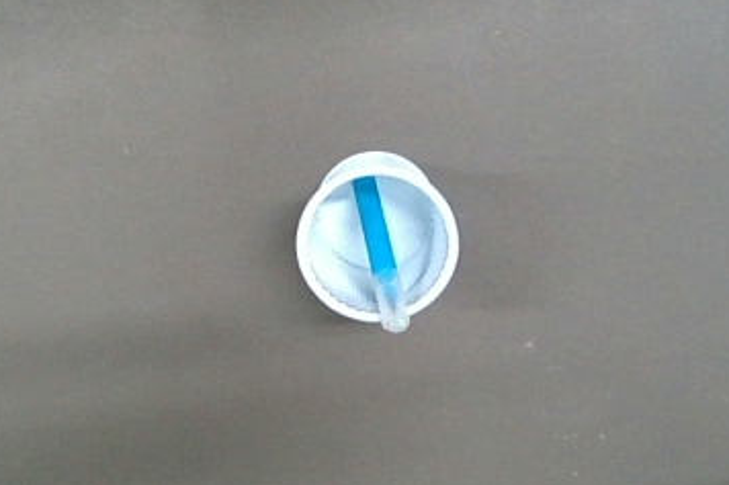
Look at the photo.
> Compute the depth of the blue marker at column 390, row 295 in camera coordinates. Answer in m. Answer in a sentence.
That's 0.446 meters.
